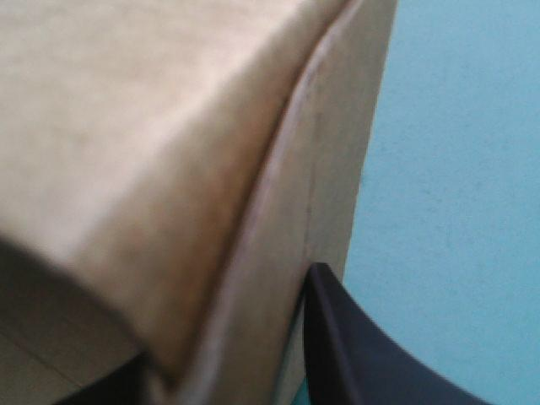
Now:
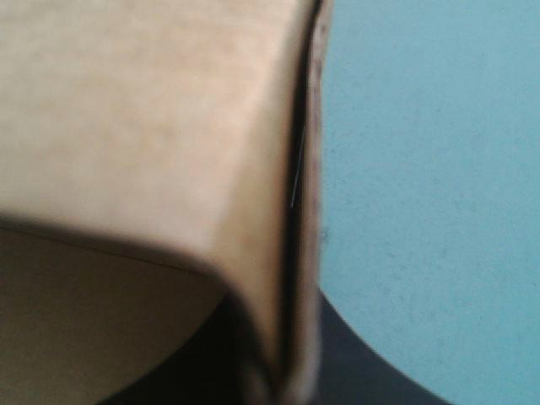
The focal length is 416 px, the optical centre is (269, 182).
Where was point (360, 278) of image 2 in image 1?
[405, 199]
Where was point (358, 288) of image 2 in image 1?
[403, 208]
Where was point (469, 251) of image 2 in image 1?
[517, 169]
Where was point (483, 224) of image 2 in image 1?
[530, 144]
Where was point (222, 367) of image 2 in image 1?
on the gripper
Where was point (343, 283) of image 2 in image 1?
[388, 204]
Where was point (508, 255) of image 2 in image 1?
out of view
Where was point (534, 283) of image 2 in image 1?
out of view
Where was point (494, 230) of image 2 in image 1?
out of view
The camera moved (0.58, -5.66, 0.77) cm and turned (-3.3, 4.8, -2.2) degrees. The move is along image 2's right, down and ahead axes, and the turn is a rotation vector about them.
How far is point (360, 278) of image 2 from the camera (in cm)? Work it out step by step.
Match in image 1: (405, 199)
Lens distortion: small
Corrected for the turn = (405, 199) rotated by (3.3, -4.8, 2.2) degrees = (367, 179)
Parallax in y = 179 - 278 = -99 px
Pixels from centre = 179 - 182 = -3 px
Depth = (focal length * move down - pixels from centre * move ahead) / parallax = (416 * (-5.66) - (-3) * 0.77) / (-99) = (-2354.56 - (-2.31)) / (-99) = -2352.25 / (-99) = 23.8 cm
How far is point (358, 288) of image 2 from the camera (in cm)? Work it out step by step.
Match in image 1: (403, 208)
Lens distortion: small
Corrected for the turn = (403, 208) rotated by (3.3, -4.8, 2.2) degrees = (365, 188)
Parallax in y = 188 - 288 = -100 px
Pixels from centre = 188 - 182 = 6 px
Depth = (focal length * move down - pixels from centre * move ahead) / parallax = (416 * (-5.66) - 6 * 0.77) / (-100) = (-2354.56 - 4.62) / (-100) = -2359.18 / (-100) = 23.6 cm
